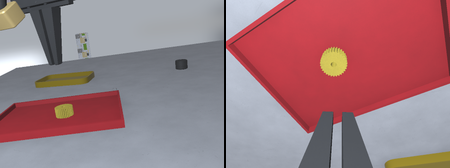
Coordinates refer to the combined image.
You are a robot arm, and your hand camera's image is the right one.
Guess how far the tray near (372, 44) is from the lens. 149 millimetres
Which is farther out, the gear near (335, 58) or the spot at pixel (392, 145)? The spot at pixel (392, 145)
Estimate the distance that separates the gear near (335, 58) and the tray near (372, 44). 44 millimetres
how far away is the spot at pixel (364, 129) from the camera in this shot 224 millimetres
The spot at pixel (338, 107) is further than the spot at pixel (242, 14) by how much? 59 millimetres
